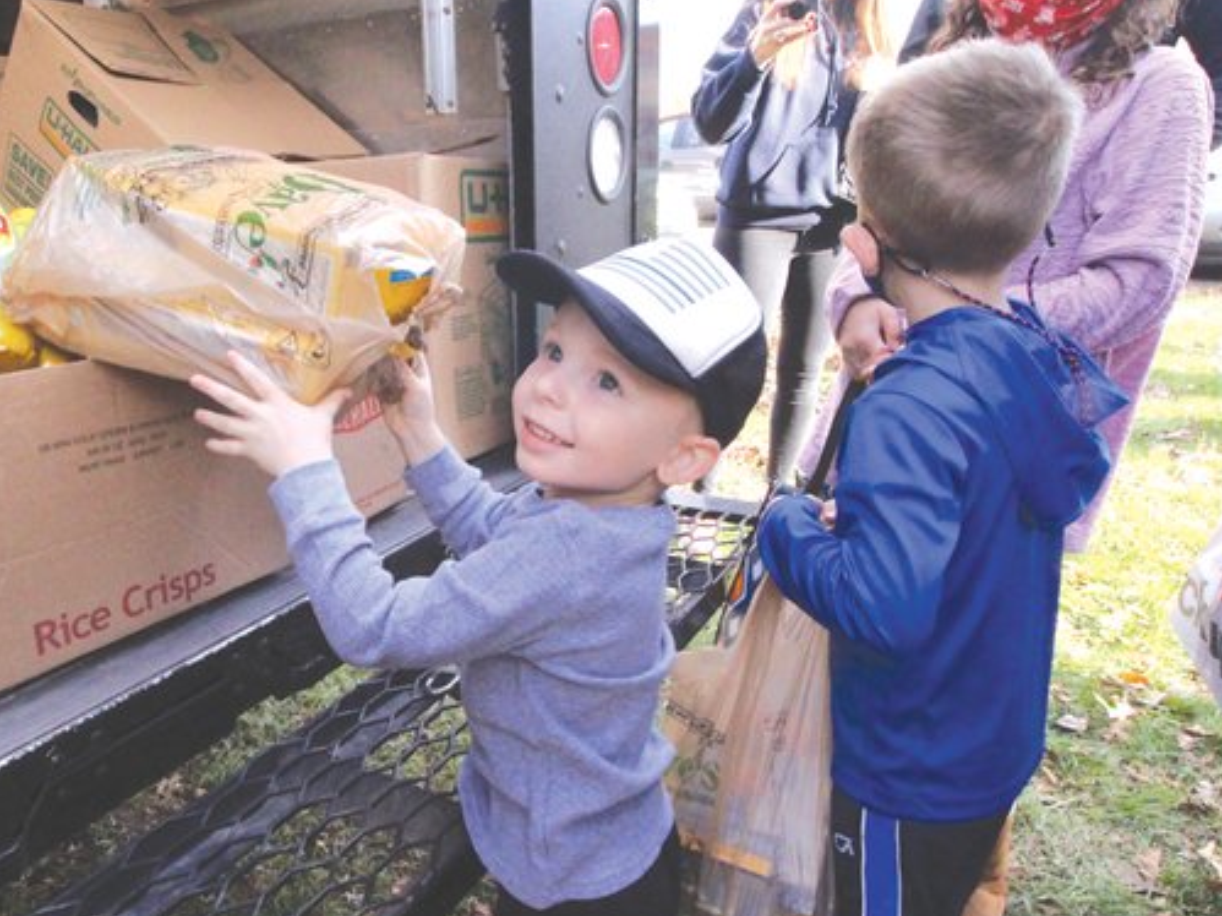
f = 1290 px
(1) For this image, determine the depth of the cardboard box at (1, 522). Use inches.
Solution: About 38.4 in.
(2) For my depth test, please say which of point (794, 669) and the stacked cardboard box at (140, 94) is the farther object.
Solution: The stacked cardboard box at (140, 94).
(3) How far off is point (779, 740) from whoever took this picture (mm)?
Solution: About 1169 mm.
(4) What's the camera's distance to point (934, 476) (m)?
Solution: About 0.958 m.
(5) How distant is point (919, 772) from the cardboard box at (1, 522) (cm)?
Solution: About 76.2 cm.
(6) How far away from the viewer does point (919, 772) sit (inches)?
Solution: About 41.9 in.
